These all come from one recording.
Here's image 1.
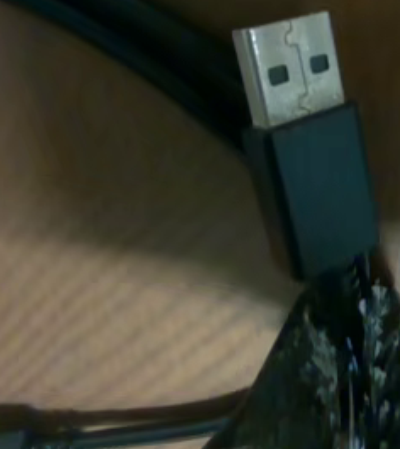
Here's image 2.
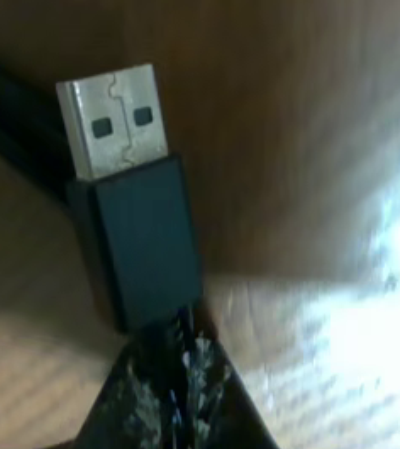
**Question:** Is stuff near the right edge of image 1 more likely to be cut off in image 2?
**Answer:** No.

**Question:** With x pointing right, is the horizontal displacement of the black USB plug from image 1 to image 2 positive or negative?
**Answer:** Negative.

